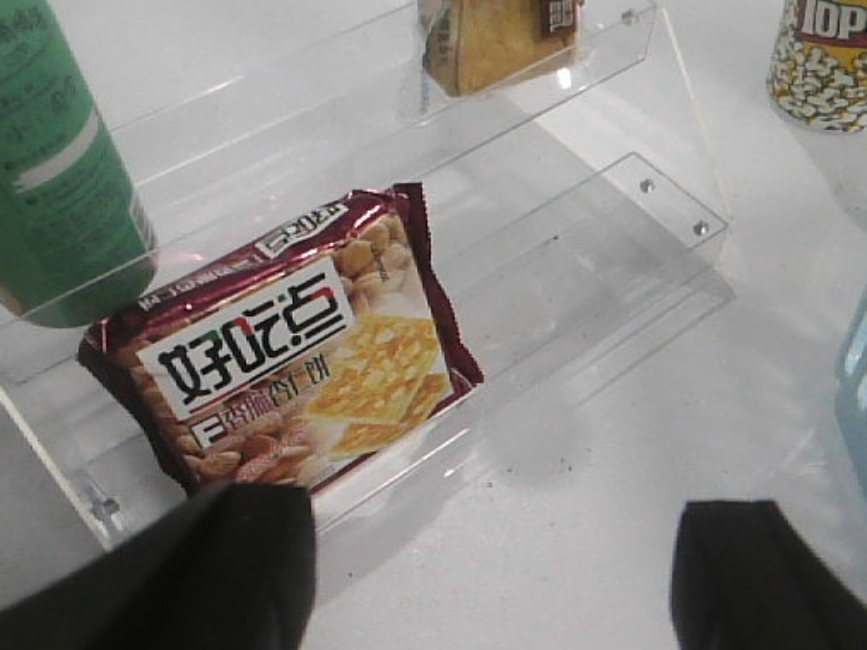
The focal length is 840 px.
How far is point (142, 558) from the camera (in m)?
0.09
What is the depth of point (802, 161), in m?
0.55
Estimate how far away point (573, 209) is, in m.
0.52
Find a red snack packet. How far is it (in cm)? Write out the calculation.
Pixel: (291, 358)
Edge pixels: (148, 434), (438, 284)
Span in pixels = √((438 - 148)² + (434 - 284)²) = 326 px
Actual span ≈ 13.5 cm
Depth = focal length · actual span / span in pixels = 840 · 13.5 / 326 = 34.8 cm
